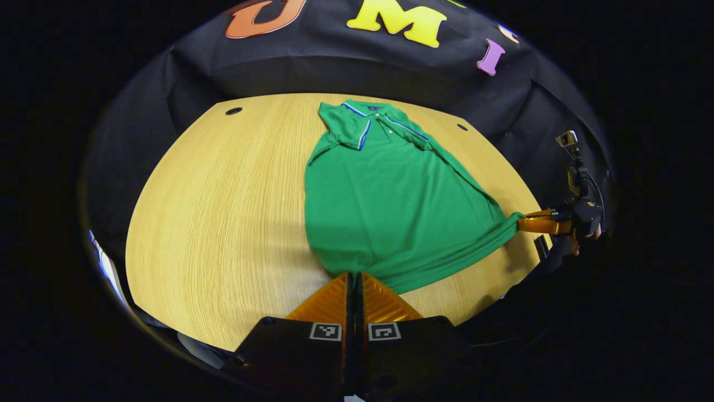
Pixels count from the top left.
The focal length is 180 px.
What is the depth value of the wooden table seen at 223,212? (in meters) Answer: Depth: 0.191 meters.
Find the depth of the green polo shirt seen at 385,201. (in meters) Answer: I'd estimate 0.247 meters.
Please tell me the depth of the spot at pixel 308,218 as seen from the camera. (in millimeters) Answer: The depth is 210 millimeters.
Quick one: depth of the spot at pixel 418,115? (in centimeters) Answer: About 51.5 centimeters from the camera.
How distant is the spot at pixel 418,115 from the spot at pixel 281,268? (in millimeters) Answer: 622 millimeters or so.
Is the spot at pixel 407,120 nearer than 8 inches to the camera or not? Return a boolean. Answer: False
